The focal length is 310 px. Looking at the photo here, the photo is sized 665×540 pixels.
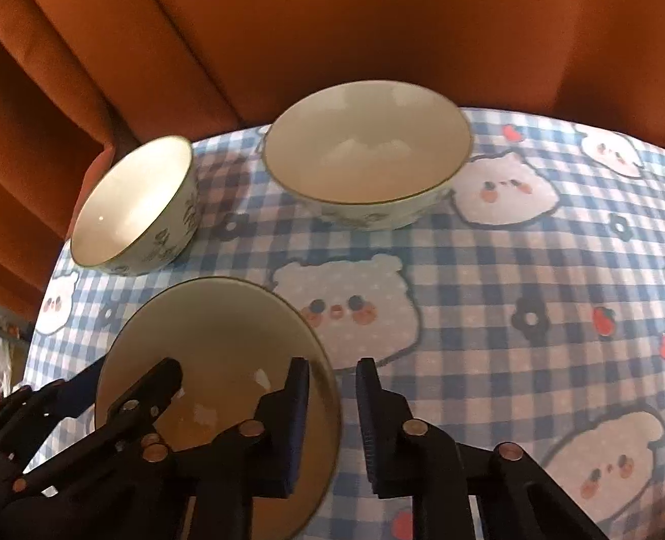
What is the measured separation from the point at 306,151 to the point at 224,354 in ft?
0.479

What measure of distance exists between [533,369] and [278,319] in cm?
15.4

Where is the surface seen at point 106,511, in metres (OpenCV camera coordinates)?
(-0.049, 0.051, 0.038)

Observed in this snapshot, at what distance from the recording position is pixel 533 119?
0.819 ft

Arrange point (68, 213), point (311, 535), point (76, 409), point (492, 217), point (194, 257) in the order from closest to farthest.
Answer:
point (76, 409) → point (311, 535) → point (492, 217) → point (194, 257) → point (68, 213)

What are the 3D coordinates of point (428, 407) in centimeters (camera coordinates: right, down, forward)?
(5.5, 7.7, 16.0)

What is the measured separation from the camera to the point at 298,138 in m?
0.203

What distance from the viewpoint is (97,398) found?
0.115 m

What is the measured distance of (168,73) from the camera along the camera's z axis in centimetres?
23.0

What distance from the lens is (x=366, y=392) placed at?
0.093m

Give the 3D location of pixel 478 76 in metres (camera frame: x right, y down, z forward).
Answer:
(0.143, -0.193, 0.241)

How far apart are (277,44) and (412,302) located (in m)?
0.250

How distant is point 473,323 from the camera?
0.178 m

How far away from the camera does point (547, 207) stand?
0.683 feet

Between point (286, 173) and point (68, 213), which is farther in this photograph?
point (68, 213)

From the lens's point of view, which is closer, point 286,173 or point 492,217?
point 286,173

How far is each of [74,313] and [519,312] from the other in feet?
1.315

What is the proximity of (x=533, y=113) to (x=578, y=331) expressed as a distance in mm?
246

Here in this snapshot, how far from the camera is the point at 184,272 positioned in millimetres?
238

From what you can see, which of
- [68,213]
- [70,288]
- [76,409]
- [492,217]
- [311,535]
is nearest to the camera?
[76,409]

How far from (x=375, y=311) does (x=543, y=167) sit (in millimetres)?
210

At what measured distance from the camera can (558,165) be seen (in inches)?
8.96

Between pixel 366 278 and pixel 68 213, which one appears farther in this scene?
pixel 68 213
